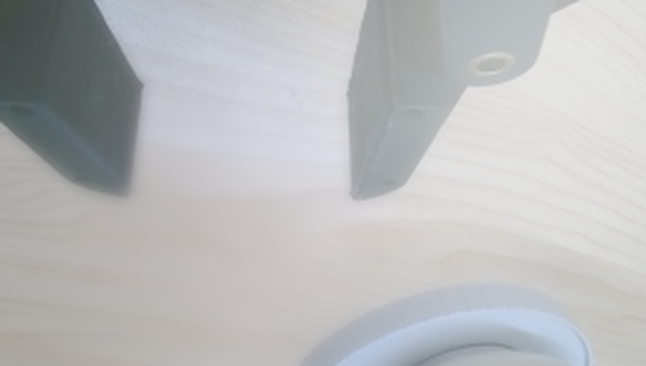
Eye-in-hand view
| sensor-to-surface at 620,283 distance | 11.2 inches |
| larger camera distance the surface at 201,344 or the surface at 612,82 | the surface at 201,344 |
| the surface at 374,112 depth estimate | 3.2 inches |
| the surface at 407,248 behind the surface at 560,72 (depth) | 1.5 inches |
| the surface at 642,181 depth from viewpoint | 9.5 inches |
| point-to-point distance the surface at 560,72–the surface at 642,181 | 3.1 inches |
